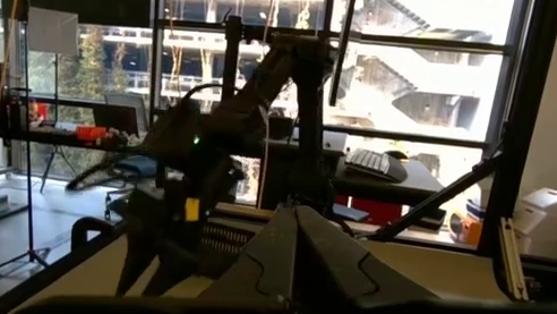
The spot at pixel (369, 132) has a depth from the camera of 3.14 m.
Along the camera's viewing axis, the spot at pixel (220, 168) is 0.45 m out.
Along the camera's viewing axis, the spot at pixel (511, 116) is 0.71 m out.
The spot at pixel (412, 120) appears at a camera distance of 3.11 m.
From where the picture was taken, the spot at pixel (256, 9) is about 3.06 m away.
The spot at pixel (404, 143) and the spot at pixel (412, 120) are 0.19 m apart.
